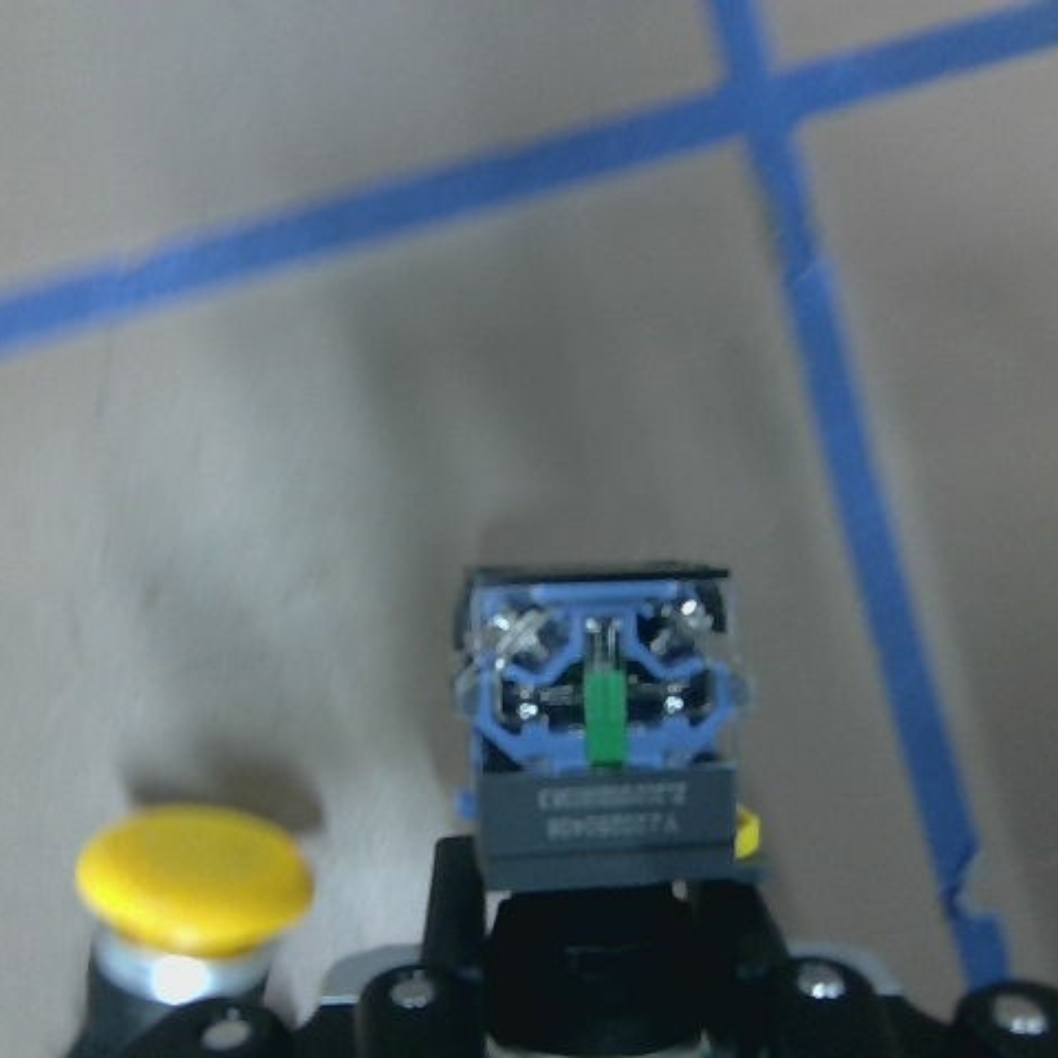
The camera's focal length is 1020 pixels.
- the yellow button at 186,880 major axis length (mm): 46
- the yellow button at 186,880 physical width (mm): 29
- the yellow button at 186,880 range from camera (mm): 197
